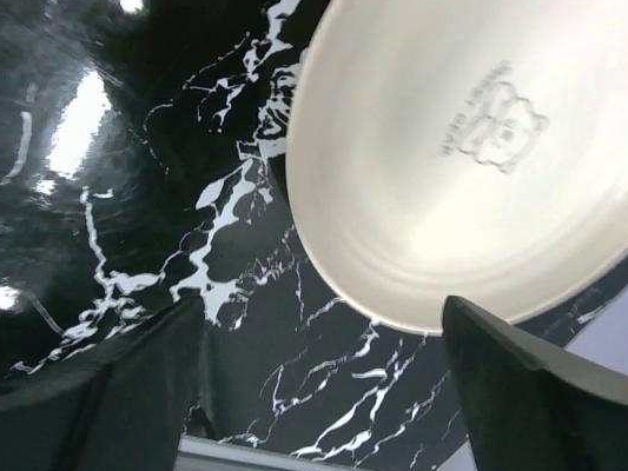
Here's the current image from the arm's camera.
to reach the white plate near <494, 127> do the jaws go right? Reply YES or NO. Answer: YES
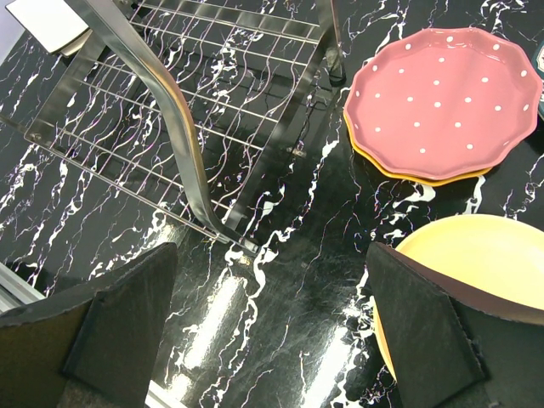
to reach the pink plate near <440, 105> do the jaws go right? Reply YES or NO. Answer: YES
